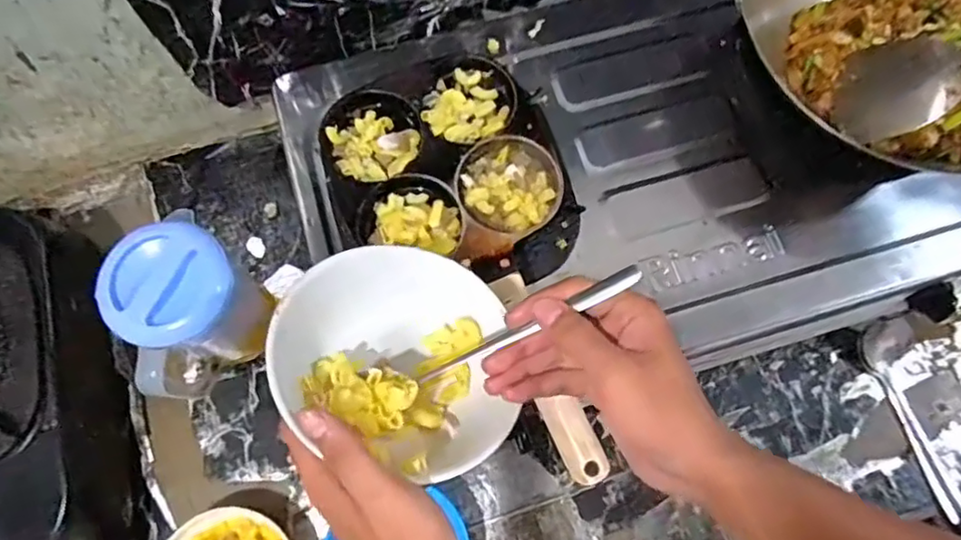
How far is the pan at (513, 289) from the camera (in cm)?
51.3
